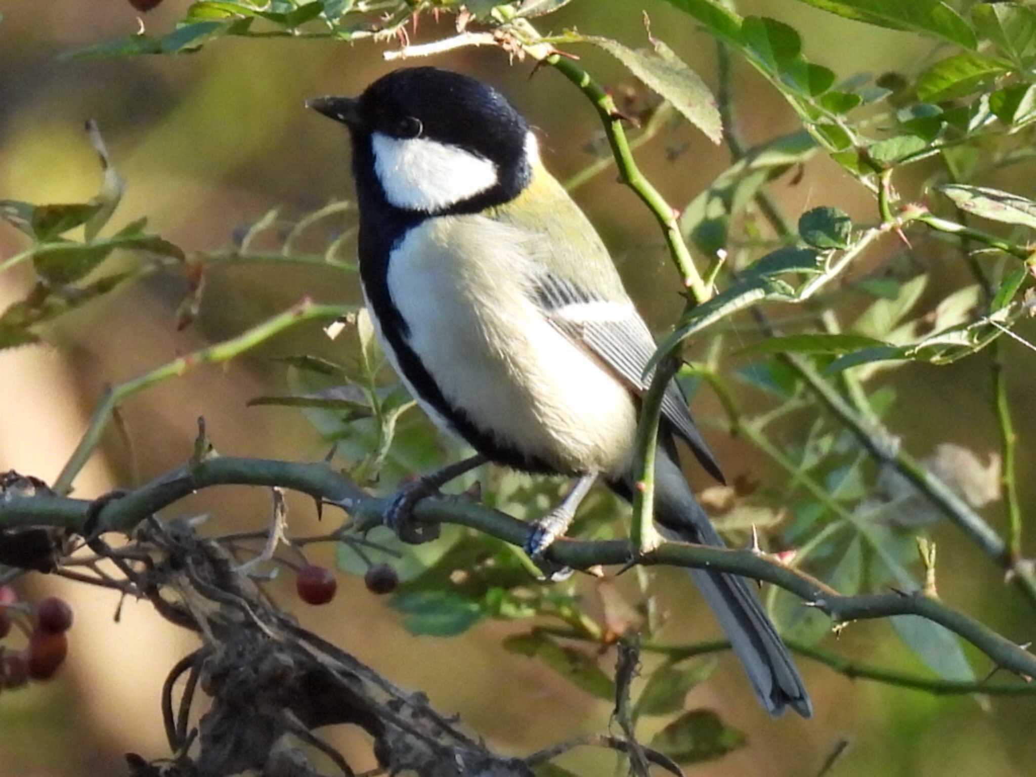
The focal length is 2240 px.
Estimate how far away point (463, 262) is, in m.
0.395
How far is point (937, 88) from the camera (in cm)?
28.6
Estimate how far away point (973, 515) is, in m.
0.429
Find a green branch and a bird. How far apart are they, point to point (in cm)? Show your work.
Green branch: pixel (182, 368), depth ~ 37.1 cm
Bird: pixel (519, 321), depth ~ 39.5 cm
Gap across the image ~ 5.7 cm
Depth gap = 39.5 - 37.1 = 2.4 cm
Distance = sqrt(gap across the image**2 + depth gap**2) = sqrt(5.7**2 + 2.4**2) = 6.2 cm
